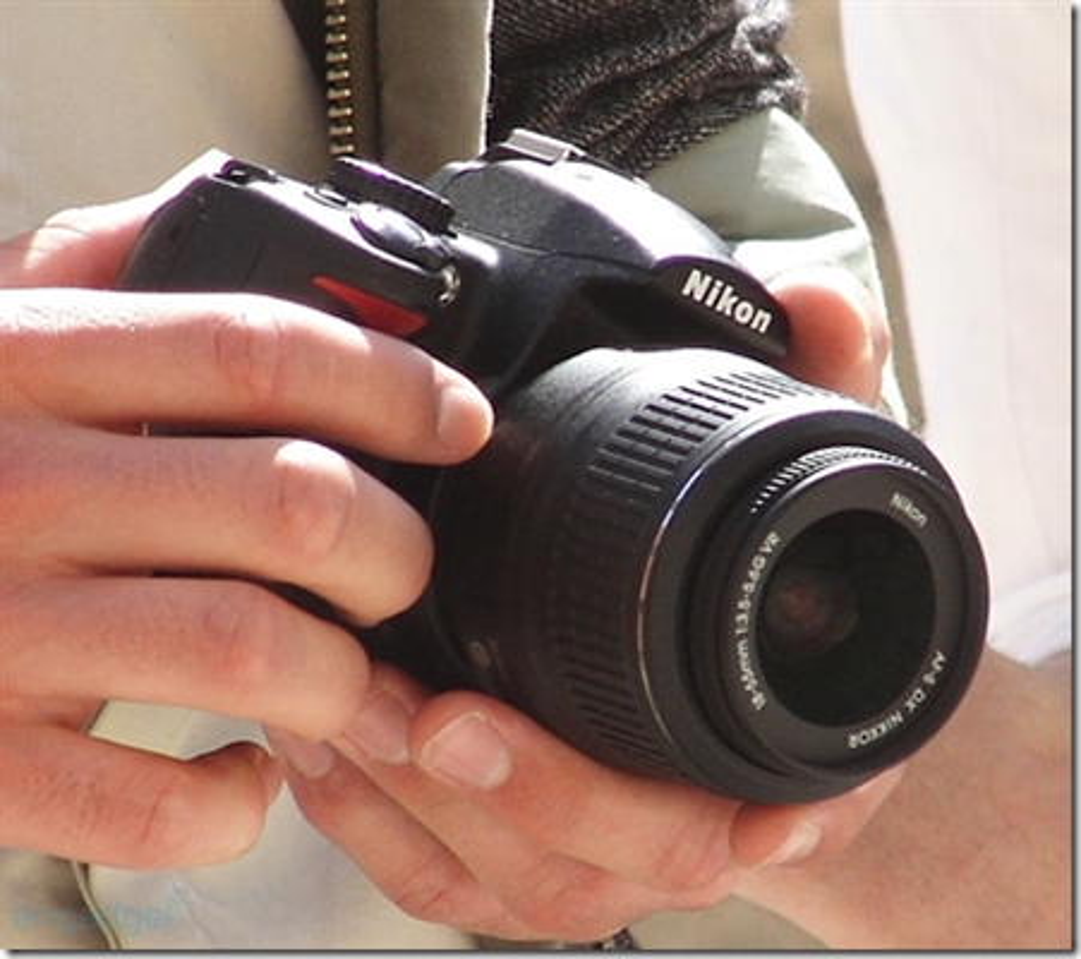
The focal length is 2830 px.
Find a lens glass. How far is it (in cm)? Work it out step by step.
Position in the image: (844, 617)
Opposite edges: (813, 720), (878, 514)
Size in the image = sqrt((878 - 813)^2 + (720 - 514)^2) = 216 px
Real size: about 3.9 cm
Depth = focal length * real size / size in the image = 2830 * 3.9 / 216 = 51.1 cm
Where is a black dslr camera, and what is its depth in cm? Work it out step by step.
Position in the image: (626, 471)
Opposite edges: (231, 161), (921, 744)
Size in the image = sqrt((921 - 231)^2 + (744 - 161)^2) = 903 px
Real size: about 16.0 cm
Depth = focal length * real size / size in the image = 2830 * 16.0 / 903 = 50.1 cm
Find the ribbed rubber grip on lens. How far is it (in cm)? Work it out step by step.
Position in the image: (619, 552)
Opposite edges: (581, 715), (677, 389)
Size in the image = sqrt((677 - 581)^2 + (715 - 389)^2) = 340 px
Real size: about 5.8 cm
Depth = focal length * real size / size in the image = 2830 * 5.8 / 340 = 48.3 cm
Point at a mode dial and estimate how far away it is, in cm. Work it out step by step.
Position in the image: (389, 192)
Opposite edges: (331, 169), (451, 219)
Size in the image = sqrt((451 - 331)^2 + (219 - 169)^2) = 130 px
Real size: about 2.4 cm
Depth = focal length * real size / size in the image = 2830 * 2.4 / 130 = 52.2 cm
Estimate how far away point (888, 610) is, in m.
0.508
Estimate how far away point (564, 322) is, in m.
0.519
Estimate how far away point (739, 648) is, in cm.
47.6
